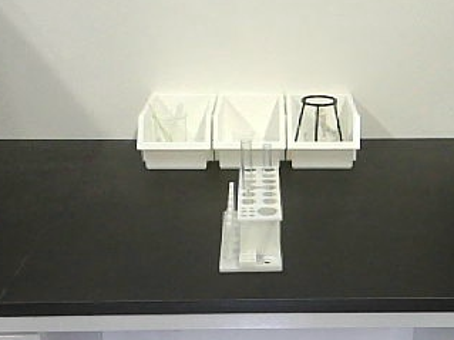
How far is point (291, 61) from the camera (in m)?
1.615
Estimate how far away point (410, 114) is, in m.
1.661
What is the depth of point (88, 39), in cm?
160.9
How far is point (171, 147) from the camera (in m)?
1.484
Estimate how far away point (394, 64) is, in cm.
162.3
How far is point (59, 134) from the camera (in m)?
1.696
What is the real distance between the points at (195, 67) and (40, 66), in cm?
36.6
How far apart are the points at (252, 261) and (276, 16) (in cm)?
70.8
